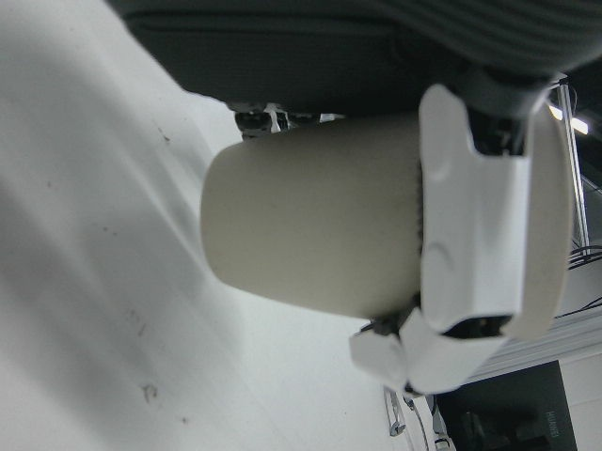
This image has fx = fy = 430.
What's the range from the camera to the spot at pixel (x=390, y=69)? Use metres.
0.080 m
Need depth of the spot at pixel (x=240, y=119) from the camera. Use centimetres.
15.6 cm
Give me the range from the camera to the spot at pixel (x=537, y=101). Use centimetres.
7.1 cm
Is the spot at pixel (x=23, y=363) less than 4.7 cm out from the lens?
No
